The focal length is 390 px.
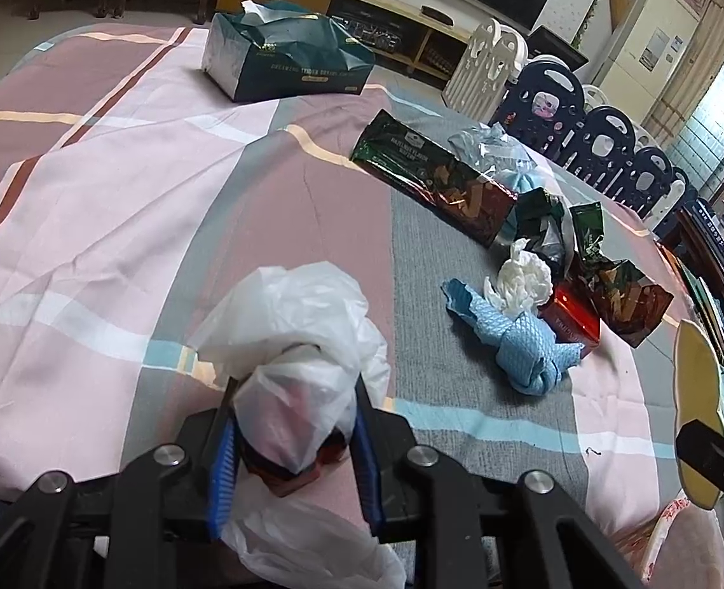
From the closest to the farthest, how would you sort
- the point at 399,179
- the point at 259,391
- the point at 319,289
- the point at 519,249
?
the point at 259,391, the point at 319,289, the point at 519,249, the point at 399,179

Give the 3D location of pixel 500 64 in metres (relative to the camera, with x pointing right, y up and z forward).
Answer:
(0.653, 0.984, 1.429)

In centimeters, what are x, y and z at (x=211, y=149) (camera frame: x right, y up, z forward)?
(-10.5, 10.5, 25.3)

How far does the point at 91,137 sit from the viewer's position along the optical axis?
0.221m

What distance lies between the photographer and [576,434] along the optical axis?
23.2cm

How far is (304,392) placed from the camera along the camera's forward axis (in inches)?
3.52

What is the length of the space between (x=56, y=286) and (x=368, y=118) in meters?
0.323

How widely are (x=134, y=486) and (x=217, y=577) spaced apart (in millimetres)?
92

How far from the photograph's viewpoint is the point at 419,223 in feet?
0.978

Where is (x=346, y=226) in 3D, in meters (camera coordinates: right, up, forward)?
(-0.010, 0.046, 0.261)

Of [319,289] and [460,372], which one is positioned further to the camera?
[460,372]

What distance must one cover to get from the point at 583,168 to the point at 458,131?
4.979 feet

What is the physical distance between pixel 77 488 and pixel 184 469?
0.024 meters

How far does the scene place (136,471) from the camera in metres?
0.061

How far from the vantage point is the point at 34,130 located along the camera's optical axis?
202mm

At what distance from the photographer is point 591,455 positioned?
0.226m

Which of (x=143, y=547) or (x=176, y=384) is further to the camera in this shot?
(x=176, y=384)

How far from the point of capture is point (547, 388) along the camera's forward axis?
0.220m

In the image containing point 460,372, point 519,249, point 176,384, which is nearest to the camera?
point 176,384

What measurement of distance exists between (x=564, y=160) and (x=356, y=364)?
1.863 meters

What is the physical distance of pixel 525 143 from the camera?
153.0 centimetres

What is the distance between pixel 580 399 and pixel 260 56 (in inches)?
14.86
